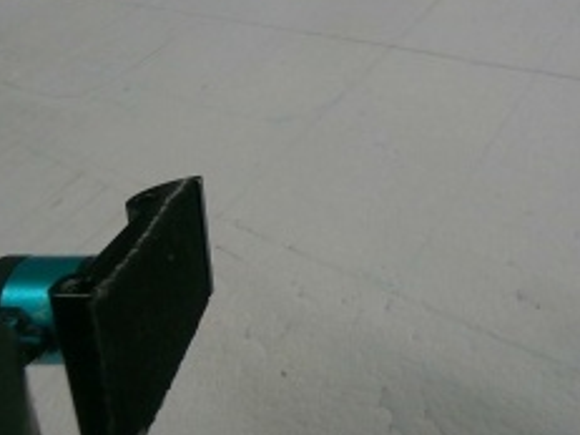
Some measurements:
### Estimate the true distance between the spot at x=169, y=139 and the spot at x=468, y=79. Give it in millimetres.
132

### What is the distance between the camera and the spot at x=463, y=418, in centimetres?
12.7

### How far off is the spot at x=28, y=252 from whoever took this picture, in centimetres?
21.5

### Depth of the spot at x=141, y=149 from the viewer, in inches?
9.6

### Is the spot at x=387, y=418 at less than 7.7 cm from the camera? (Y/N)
N

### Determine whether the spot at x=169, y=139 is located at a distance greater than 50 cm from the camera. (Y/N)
N

